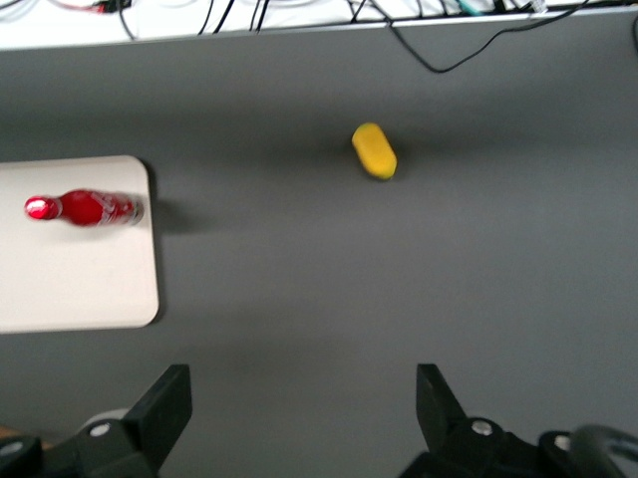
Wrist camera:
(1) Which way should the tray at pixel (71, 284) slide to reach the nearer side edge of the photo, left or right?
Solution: Left
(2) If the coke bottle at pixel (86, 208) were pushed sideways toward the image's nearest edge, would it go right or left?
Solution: Left
